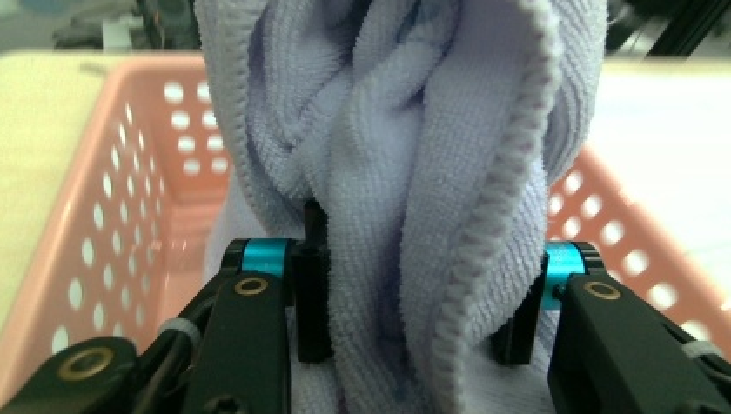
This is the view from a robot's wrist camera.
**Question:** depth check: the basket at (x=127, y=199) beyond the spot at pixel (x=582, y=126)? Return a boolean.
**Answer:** true

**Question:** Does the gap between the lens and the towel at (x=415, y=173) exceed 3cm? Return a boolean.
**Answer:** true

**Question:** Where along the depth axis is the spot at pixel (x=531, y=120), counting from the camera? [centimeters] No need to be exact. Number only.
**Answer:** 6

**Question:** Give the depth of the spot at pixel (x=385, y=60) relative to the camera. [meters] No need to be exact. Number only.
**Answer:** 0.07

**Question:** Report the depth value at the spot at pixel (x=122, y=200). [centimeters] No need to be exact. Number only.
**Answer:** 16

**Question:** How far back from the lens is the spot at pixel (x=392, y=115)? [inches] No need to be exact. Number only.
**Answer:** 3

